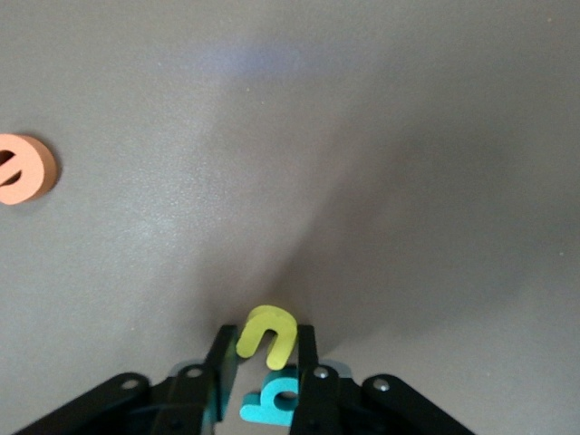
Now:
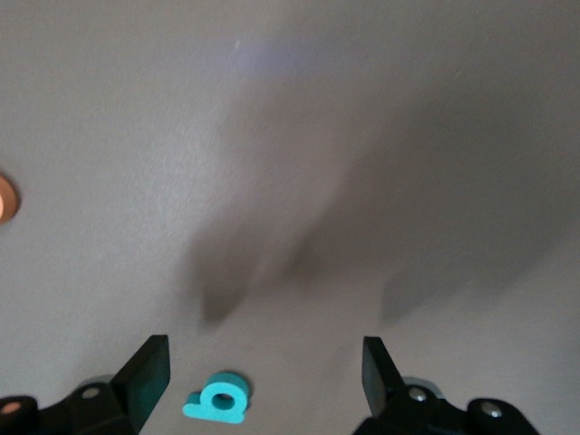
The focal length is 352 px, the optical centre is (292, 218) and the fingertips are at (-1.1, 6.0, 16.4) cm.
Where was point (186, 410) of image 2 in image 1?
[243, 413]
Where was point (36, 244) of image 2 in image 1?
[77, 219]
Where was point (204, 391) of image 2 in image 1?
[265, 388]
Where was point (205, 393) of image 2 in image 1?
[266, 391]
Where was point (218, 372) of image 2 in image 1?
[277, 369]
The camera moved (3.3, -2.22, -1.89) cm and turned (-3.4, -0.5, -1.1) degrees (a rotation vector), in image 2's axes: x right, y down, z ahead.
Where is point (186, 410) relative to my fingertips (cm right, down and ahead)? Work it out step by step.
Match in image 1: (243, 413)
Lens distortion: small
Corrected for the turn = (243, 413) rotated by (3.4, 0.5, 1.1) degrees = (244, 385)
Parallax in x = 244 - 186 = 58 px
Pixels from centre = 244 - 292 = -48 px
Depth = (focal length * move right - pixels from centre * move ahead) / parallax = (352 * 3.3 - (-48) * (-1.89)) / 58 = (1161.6 - 90.72) / 58 = 1070.88 / 58 = 18.5 cm
Right of the camera ≈ -5.6 cm
Down from the camera ≈ 10.3 cm
From the fingertips = (right, down, depth) - fingertips = (-5.6, 10.3, 18.5) - (-1.1, 6.0, 16.4) = (-4.5, 4.3, 2.1) cm
Between the fingers? no
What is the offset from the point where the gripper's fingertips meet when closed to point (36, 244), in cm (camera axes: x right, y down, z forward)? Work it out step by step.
Match in image 1: (77, 219)
Lens distortion: small
Corrected for the turn = (77, 219) rotated by (3.4, 0.5, 1.1) degrees = (81, 194)
Parallax in y = 194 - 244 = -50 px
Pixels from centre = 194 - 218 = -24 px
Depth = (focal length * move down - pixels from centre * move ahead) / parallax = (352 * (-2.22) - (-24) * (-1.89)) / (-50) = (-781.44 - 45.36) / (-50) = -826.8 / (-50) = 16.5 cm
Right of the camera = (x - centre x) * depth / focal length = (36 - 292) * 16.5 / 352 = -12.0 cm
Down from the camera = (y - centre y) * depth / focal length = (244 - 218) * 16.5 / 352 = 1.2 cm
From the fingertips = (right, down, depth) - fingertips = (-12.0, 1.2, 16.5) - (-1.1, 6.0, 16.4) = (-10.9, -4.8, 0.1) cm
Between the fingers? no
